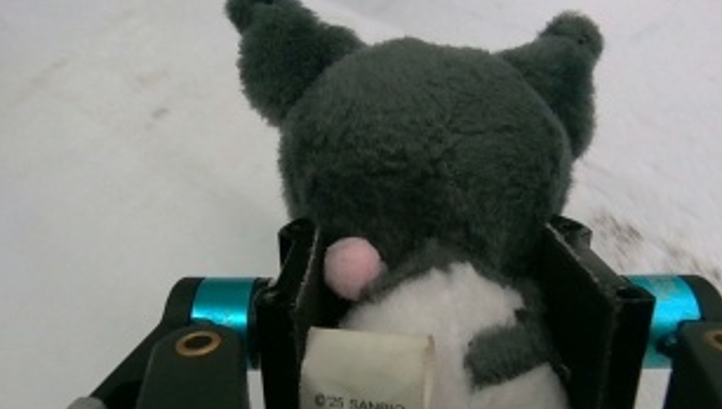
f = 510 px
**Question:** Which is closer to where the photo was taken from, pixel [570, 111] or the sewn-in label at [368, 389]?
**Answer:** sewn-in label at [368, 389]

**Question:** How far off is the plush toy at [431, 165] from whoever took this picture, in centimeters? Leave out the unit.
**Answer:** 8

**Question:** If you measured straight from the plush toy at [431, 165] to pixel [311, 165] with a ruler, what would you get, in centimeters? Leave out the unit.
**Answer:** 2

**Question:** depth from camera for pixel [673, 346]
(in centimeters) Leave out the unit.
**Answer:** 7

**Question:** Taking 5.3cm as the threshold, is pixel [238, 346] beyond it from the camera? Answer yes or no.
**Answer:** yes

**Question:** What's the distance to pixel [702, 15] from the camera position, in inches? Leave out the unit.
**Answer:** 10

